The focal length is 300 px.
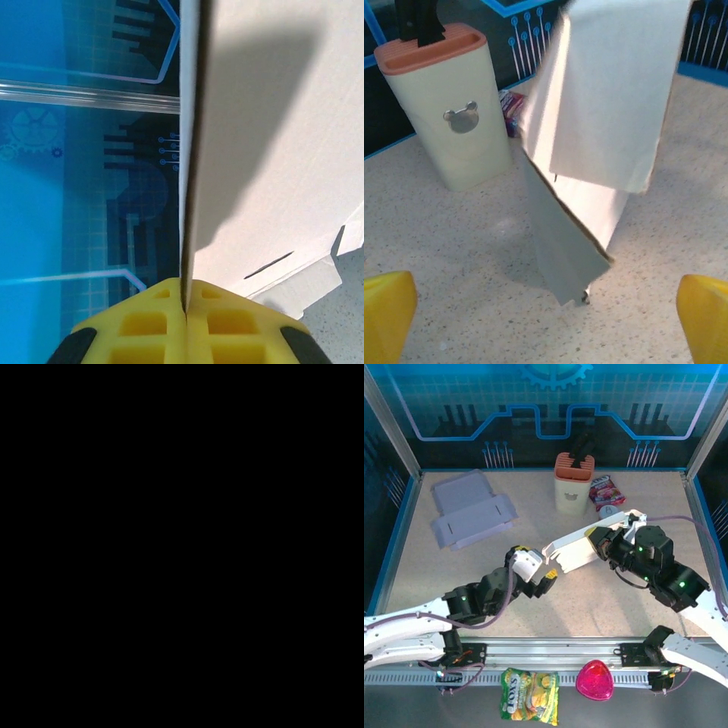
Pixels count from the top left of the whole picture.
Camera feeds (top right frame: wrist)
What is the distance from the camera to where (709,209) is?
381 millimetres

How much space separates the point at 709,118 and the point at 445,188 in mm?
469

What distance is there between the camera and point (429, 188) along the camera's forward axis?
1.577 feet

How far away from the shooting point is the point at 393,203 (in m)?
0.465

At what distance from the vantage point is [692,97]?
0.572 m

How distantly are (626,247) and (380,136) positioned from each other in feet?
1.722

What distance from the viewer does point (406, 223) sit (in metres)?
0.432

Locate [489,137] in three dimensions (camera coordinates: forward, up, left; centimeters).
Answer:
(42.7, 6.4, 8.3)

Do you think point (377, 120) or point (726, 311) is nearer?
point (726, 311)

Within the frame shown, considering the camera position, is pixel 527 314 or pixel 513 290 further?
pixel 513 290

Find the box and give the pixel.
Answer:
(602,136)

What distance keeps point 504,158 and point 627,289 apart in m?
0.265

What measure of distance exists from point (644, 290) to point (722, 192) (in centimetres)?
18.4

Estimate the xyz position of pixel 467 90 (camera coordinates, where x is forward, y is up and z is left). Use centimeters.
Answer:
(36.6, 11.5, 9.8)

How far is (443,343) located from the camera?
0.994 feet

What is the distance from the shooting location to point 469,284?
1.144 feet

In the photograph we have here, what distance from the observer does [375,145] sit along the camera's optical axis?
0.599 m

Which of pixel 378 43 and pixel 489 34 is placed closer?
pixel 378 43
